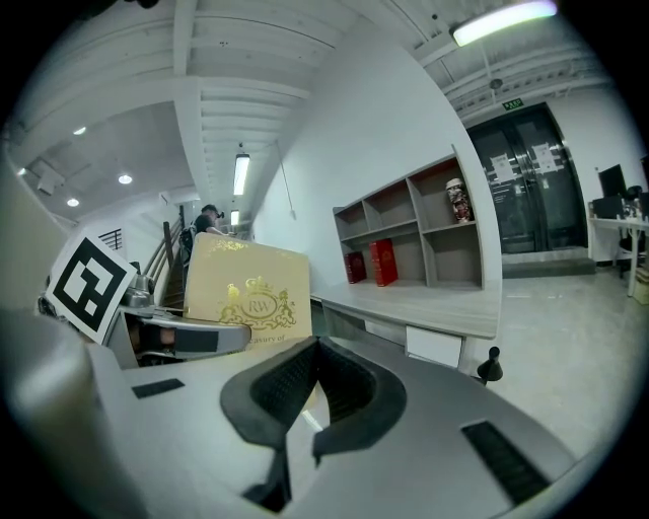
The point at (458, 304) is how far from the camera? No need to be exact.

The point at (458, 304) sits about 43 cm away.

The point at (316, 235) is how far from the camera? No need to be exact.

The point at (316, 235) sits about 163 cm away.

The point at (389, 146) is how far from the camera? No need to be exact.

The point at (389, 146) sits about 77 cm away.

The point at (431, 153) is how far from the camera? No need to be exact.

The point at (431, 153) sits about 61 cm away.

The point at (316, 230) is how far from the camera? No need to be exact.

The point at (316, 230) sits about 161 cm away.

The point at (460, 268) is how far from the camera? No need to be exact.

The point at (460, 268) sits about 61 cm away.

